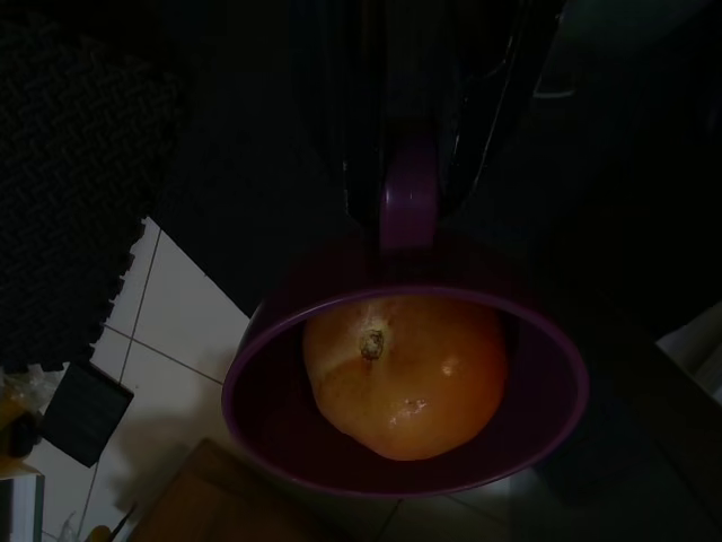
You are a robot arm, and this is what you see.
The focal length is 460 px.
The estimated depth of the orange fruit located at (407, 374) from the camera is 14.4 cm.
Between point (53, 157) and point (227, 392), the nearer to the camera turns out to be point (227, 392).
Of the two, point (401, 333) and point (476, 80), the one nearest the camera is point (476, 80).
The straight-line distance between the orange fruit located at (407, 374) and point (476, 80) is 9.8 cm.
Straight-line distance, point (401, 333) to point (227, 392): 5.4 cm.
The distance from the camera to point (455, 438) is 14.4 cm.
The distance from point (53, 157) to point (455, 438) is 62.1 cm.
